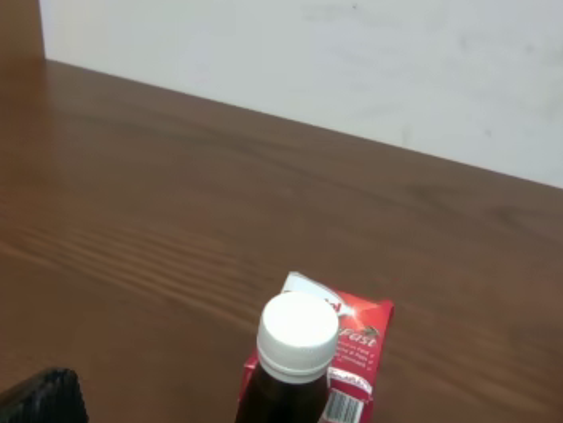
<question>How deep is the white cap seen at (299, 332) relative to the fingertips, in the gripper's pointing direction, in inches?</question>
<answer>3.1 in in the pointing direction.</answer>
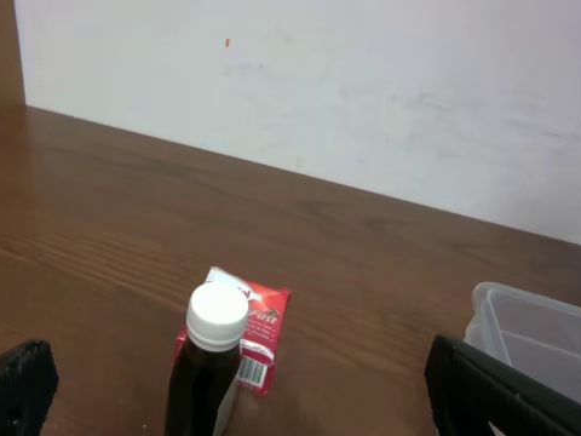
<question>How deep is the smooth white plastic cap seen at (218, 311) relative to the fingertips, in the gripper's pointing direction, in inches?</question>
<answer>3.1 in in the pointing direction.</answer>
